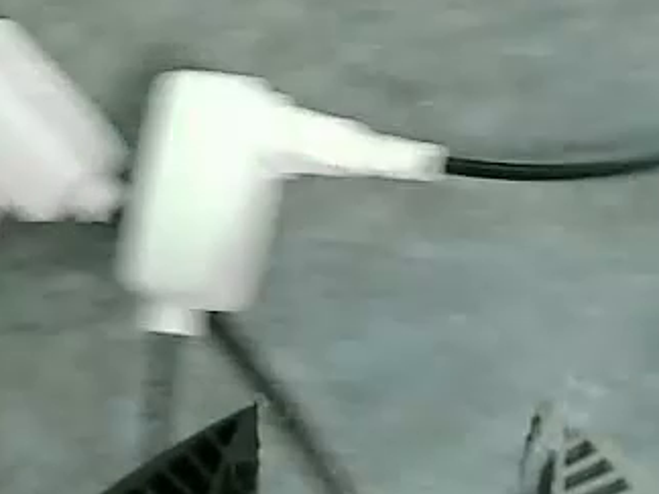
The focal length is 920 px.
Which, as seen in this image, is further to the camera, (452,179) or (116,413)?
(116,413)

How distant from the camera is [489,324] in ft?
0.685

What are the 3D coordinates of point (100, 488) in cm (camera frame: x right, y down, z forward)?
(-6.0, 6.3, 23.6)

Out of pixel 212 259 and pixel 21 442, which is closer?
pixel 212 259

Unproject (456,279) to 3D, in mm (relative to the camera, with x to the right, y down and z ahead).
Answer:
(29, 7, 210)

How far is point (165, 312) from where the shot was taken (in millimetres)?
209

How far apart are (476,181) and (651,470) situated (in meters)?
0.075

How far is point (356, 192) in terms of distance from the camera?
213 mm

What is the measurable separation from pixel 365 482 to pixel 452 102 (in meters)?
0.092

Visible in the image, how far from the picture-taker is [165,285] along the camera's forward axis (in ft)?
0.660

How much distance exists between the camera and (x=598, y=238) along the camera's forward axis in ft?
0.661

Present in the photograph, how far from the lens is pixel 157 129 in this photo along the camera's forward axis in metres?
0.198

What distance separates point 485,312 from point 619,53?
0.061 metres

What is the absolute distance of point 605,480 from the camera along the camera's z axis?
0.106 metres

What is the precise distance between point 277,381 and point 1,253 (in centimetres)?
8.0

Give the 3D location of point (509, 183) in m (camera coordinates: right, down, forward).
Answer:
(0.040, -0.014, 0.205)

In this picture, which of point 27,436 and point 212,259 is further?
point 27,436

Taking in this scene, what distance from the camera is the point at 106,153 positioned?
22.5 cm

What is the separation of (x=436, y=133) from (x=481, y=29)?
0.024m

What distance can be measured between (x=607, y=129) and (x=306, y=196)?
0.068 meters

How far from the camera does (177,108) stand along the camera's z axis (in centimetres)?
19.5
